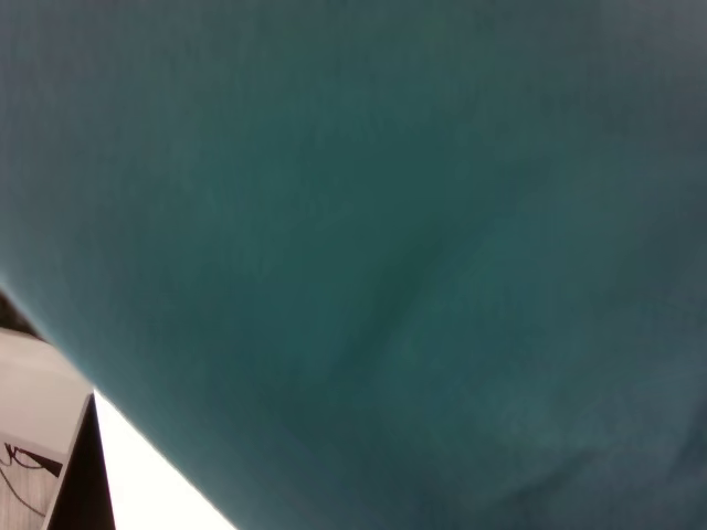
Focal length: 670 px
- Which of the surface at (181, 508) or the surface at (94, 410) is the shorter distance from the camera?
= surface at (181, 508)
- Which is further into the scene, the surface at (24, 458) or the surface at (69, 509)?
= surface at (24, 458)
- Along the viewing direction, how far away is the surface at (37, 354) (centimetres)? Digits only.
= 158.6
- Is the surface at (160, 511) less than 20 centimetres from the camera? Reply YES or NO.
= NO.
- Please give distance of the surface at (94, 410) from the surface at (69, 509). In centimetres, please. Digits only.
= 8.4
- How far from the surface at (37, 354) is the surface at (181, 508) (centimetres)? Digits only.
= 137.6
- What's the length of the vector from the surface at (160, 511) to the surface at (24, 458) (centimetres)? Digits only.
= 151.4
